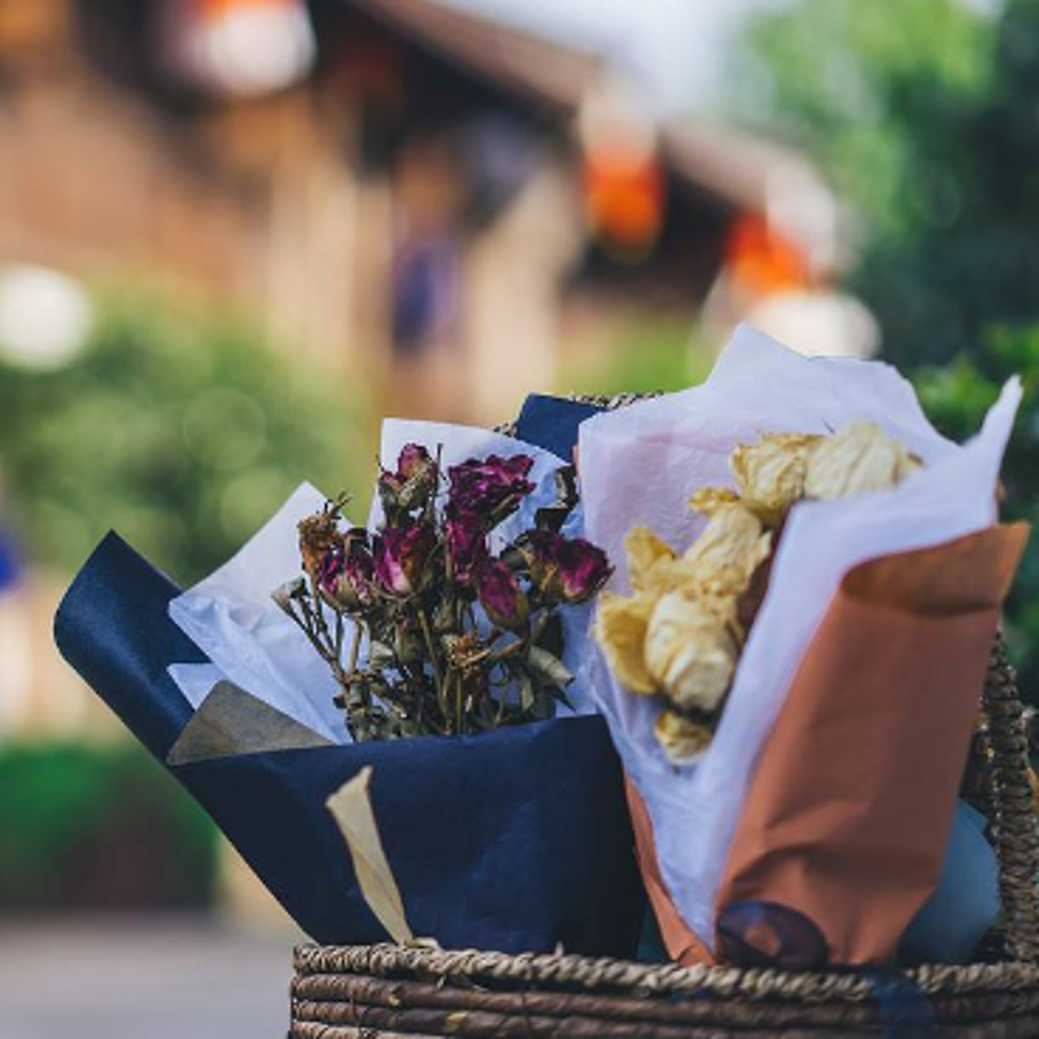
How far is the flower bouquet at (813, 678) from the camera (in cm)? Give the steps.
Endpoints: (762, 333), (762, 955)
Actual size ≈ 38.5 cm
Apparent size = 955 - 333 = 622 px
Focal length ≈ 2500 px
Depth = focal length · actual size / apparent size = 2500 · 38.5 / 622 = 154.7 cm
